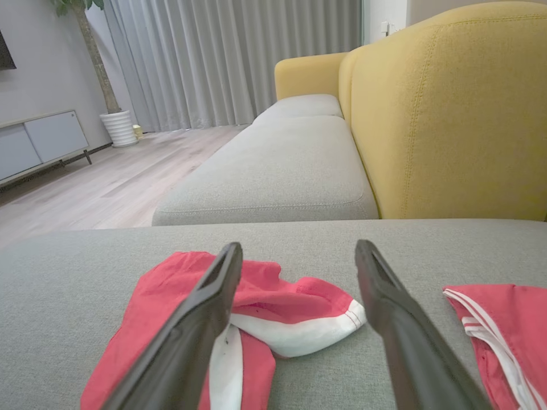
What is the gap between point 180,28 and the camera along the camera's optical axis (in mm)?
3550

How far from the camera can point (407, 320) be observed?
0.228 ft

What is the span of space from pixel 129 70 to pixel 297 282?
438.7cm

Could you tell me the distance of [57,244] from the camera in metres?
0.54

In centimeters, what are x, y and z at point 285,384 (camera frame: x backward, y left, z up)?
(-21.6, -0.9, -14.6)

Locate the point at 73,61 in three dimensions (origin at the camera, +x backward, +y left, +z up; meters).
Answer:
(-3.084, 2.052, 1.479)

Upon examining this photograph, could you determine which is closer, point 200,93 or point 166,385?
point 166,385

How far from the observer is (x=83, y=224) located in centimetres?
154.8

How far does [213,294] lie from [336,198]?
22.63 inches

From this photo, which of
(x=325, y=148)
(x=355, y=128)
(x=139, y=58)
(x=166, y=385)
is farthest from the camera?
(x=139, y=58)

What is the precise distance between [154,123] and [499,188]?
14.189ft

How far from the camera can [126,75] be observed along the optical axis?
152.65 inches

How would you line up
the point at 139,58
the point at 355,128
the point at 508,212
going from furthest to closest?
the point at 139,58 > the point at 355,128 > the point at 508,212

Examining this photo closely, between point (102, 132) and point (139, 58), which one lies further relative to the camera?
point (139, 58)

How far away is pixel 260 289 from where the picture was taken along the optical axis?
0.931ft

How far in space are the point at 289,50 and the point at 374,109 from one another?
122.89 inches

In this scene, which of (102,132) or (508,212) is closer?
(508,212)

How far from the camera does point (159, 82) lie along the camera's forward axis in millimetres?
3863

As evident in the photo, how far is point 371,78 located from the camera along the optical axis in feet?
2.69

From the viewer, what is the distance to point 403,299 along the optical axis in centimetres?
7.6

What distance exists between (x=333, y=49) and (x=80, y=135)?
280.5cm

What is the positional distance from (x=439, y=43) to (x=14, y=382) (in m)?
0.69

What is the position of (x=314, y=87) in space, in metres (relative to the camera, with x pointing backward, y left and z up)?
(-2.711, -0.393, 1.106)
